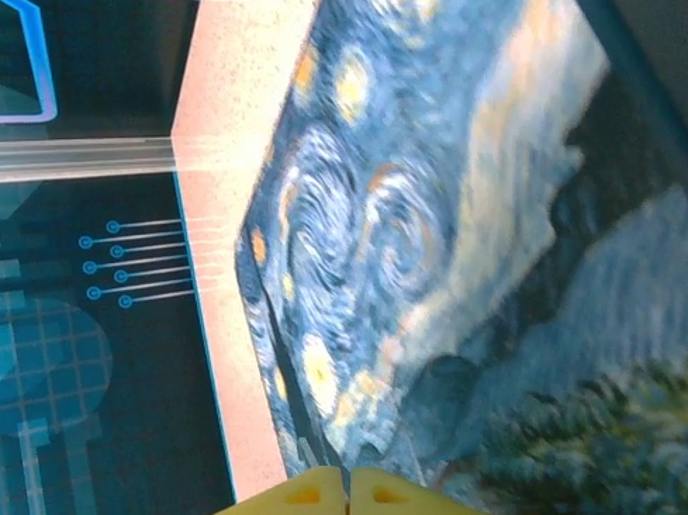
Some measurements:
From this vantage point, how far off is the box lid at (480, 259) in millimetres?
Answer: 84 millimeters
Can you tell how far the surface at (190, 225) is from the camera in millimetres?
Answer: 726 millimeters
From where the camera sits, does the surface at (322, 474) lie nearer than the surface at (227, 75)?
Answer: yes
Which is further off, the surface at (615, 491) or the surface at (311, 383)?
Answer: the surface at (311, 383)
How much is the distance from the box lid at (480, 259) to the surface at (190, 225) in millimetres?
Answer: 681 millimeters
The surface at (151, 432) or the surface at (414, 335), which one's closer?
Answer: the surface at (414, 335)
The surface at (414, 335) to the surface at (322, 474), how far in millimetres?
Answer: 32 millimeters
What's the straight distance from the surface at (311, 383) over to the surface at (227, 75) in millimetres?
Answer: 383 millimeters
